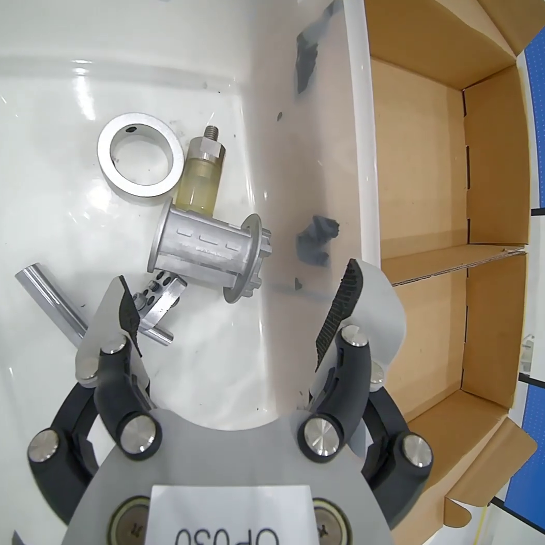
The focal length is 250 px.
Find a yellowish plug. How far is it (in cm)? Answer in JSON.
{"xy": [199, 175], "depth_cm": 15.3}
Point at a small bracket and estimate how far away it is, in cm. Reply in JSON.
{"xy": [161, 298], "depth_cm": 14.7}
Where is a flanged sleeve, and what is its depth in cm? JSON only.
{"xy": [208, 250], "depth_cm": 14.0}
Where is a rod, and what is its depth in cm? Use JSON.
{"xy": [49, 298], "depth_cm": 13.8}
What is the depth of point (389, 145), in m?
0.25
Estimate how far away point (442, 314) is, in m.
0.31
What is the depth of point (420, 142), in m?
0.27
